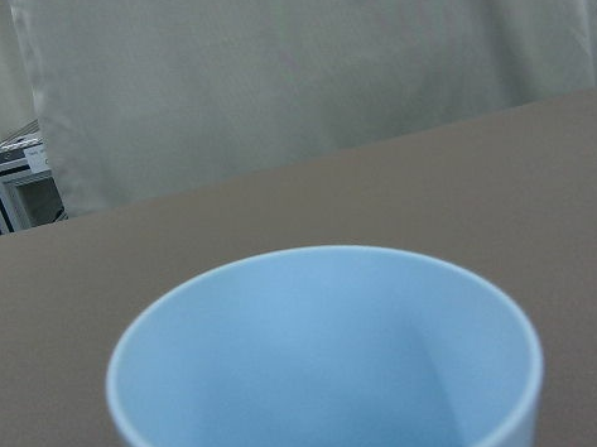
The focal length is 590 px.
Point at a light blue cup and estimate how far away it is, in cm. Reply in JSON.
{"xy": [328, 347], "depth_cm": 17.5}
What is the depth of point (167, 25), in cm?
105.3
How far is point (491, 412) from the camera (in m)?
0.136
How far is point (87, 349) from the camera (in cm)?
30.9
